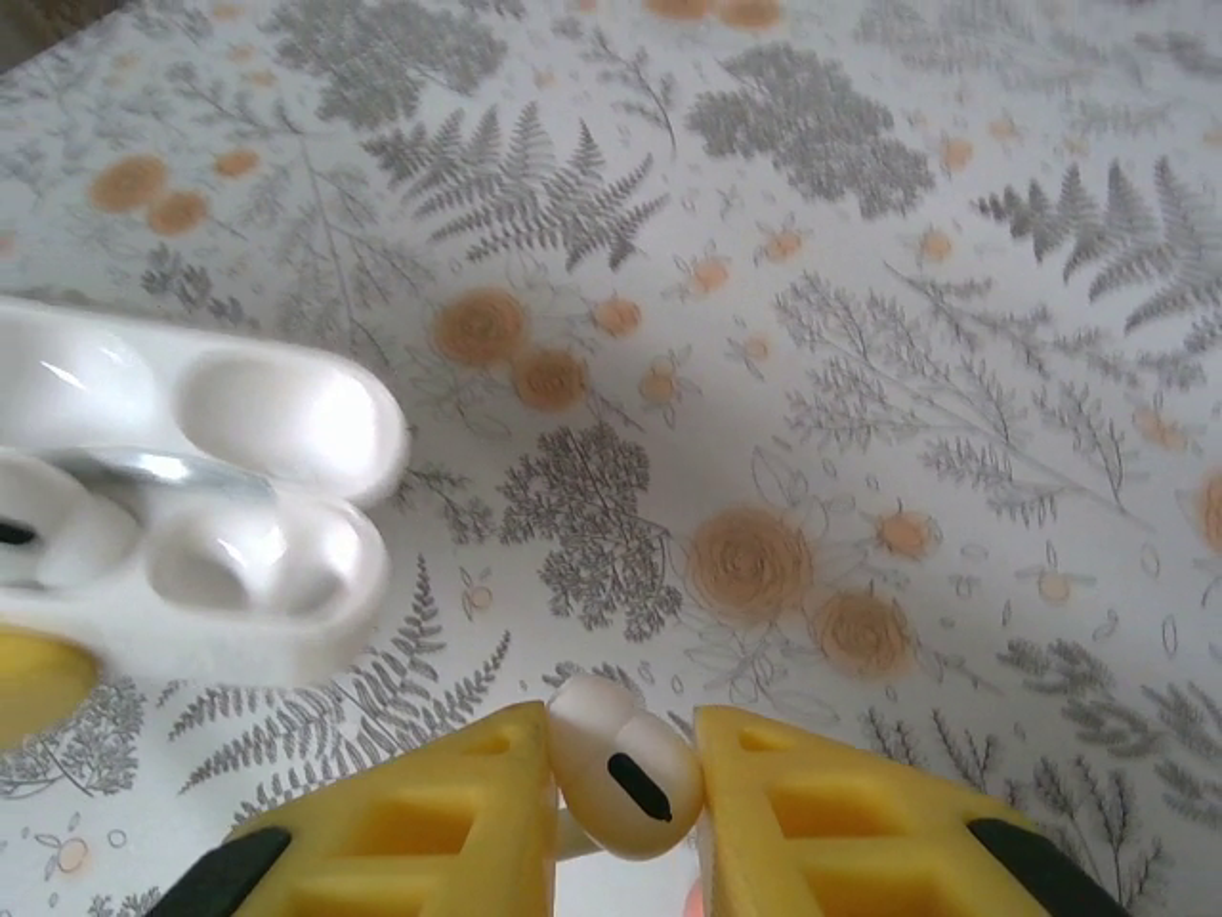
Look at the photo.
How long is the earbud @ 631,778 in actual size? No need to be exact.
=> 2cm
